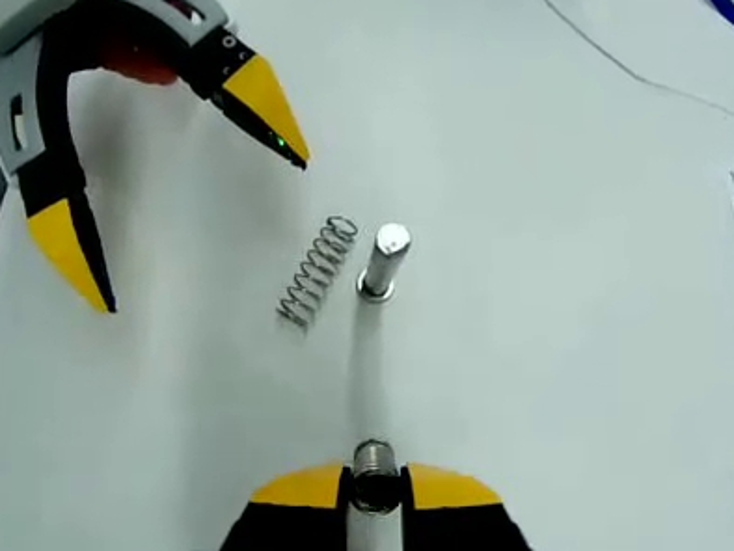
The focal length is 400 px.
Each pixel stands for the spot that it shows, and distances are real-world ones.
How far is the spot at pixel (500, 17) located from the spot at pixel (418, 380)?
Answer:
28.2cm
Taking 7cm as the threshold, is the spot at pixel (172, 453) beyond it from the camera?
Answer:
yes
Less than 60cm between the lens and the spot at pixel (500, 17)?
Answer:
yes
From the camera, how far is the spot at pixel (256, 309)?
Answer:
17.4cm
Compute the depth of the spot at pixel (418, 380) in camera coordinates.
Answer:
17.1cm
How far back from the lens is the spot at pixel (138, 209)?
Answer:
18.3cm
